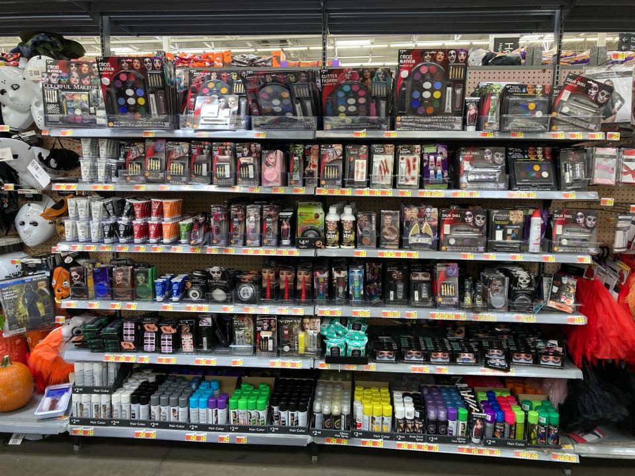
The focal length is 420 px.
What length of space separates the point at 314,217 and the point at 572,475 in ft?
7.61

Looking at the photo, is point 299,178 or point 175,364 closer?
point 299,178

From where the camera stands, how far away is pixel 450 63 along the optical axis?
251cm

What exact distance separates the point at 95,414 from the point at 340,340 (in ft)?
5.90

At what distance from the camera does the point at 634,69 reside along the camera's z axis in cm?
275

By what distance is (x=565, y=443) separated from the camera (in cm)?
270

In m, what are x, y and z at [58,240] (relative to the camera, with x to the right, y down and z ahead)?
(-2.20, 0.02, 3.60)

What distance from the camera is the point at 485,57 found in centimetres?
307

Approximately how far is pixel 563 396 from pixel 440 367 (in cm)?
89

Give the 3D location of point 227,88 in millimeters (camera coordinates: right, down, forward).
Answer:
(-592, -985, 2797)

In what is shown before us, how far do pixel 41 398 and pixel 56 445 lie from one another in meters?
0.44

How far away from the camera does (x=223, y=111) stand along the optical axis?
8.94 feet

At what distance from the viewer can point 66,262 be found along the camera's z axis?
10.8 feet

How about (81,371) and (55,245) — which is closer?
(81,371)

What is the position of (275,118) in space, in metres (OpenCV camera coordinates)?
(-0.27, -0.75, 2.67)

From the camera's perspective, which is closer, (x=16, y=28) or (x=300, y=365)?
(x=300, y=365)

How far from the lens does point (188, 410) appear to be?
289cm

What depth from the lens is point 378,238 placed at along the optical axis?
288 centimetres

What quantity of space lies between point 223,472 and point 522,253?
7.75ft

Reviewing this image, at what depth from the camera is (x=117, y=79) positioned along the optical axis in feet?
8.79

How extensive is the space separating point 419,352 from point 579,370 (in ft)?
3.35
